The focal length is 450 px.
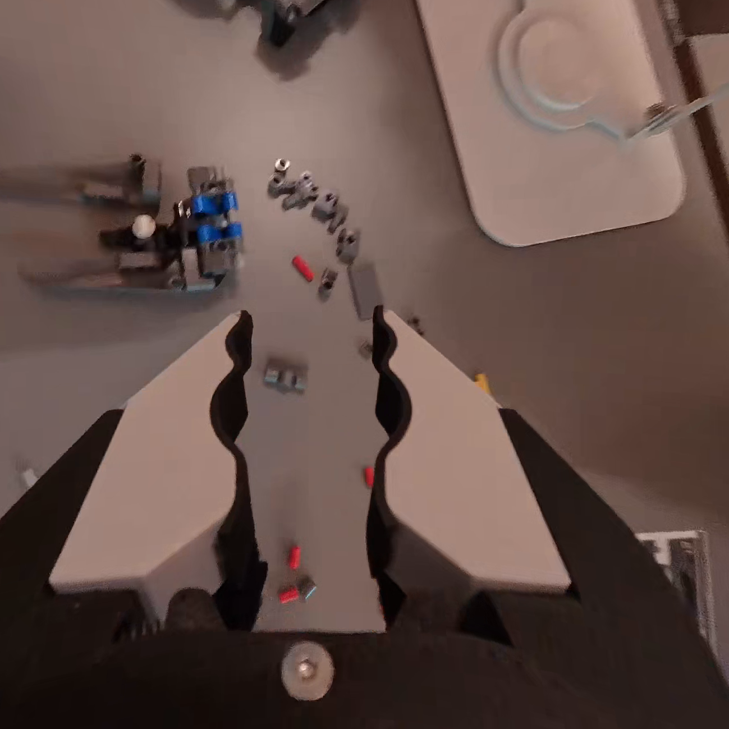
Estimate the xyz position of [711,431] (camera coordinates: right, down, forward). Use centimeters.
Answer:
(23.1, 4.5, 34.1)

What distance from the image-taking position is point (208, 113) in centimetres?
24.9

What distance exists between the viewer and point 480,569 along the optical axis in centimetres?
6.7

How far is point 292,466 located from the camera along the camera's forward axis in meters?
0.25

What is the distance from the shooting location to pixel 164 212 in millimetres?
237

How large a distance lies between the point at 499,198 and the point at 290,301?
0.15 metres

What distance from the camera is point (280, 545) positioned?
0.24 m

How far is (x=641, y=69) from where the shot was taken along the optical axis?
0.34 meters

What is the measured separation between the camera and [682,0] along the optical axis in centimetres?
37.2

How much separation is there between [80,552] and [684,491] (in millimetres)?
369

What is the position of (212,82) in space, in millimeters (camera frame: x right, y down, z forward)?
(-91, -164, 251)

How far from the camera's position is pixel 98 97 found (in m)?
0.23

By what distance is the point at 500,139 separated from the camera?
306 millimetres

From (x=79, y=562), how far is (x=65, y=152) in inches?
9.74

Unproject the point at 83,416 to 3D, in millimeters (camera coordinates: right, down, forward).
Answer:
(-146, 27, 216)

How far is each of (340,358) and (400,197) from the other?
109mm
